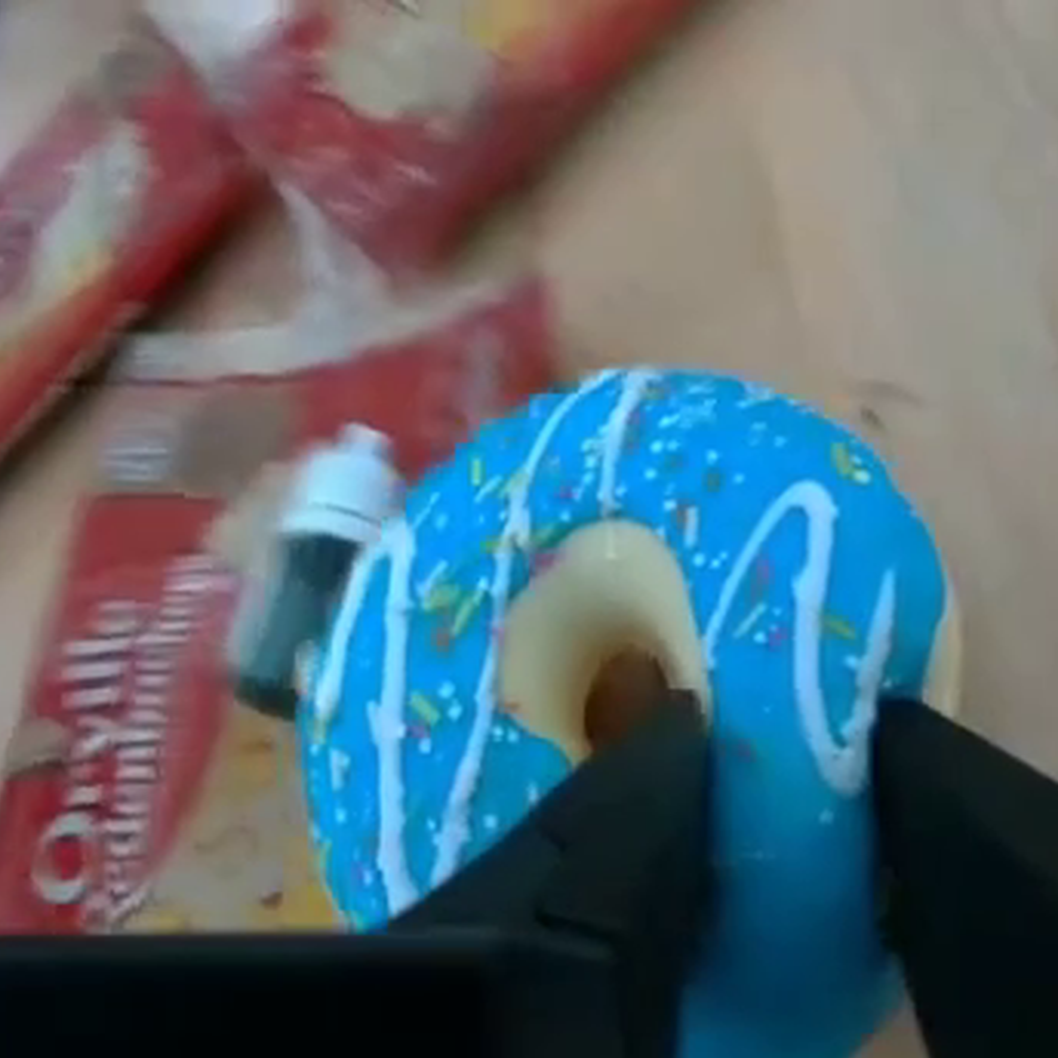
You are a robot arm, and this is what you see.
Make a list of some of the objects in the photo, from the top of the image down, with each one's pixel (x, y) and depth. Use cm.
1. red popcorn packet: [401, 121], 20.2 cm
2. small bottle with white cap: [342, 493], 15.1 cm

